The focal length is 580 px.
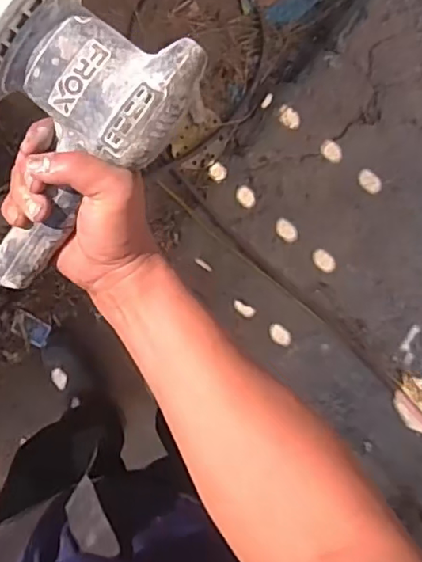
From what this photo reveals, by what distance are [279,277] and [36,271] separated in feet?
3.104

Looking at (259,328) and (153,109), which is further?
(259,328)

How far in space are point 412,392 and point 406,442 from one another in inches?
4.55

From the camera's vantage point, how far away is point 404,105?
1.204 metres

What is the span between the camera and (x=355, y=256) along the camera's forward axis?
1313 millimetres

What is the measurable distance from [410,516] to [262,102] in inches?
39.32

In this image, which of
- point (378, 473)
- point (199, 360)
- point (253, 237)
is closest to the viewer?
point (199, 360)

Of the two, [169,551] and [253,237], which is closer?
[169,551]

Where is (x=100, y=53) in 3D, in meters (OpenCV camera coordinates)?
(-0.072, -0.149, 0.357)

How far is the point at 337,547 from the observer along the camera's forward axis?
39.1cm

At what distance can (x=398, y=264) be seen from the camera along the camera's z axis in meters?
1.317

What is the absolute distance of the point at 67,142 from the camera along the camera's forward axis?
39.5 centimetres

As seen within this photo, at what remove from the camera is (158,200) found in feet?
4.410

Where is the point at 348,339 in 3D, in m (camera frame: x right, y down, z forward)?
(0.298, 0.118, 1.366)

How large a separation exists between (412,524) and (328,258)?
65.5 cm

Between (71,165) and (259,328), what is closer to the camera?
(71,165)

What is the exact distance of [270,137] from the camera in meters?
1.266

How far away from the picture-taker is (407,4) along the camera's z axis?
3.746 ft

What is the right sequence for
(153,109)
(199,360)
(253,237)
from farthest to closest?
(253,237)
(199,360)
(153,109)

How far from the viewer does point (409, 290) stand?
1.333 m

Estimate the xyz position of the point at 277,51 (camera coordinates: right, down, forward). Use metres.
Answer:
(0.152, -0.523, 1.274)

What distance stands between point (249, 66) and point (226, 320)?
22.94 inches

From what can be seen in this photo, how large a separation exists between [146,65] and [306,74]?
939 millimetres
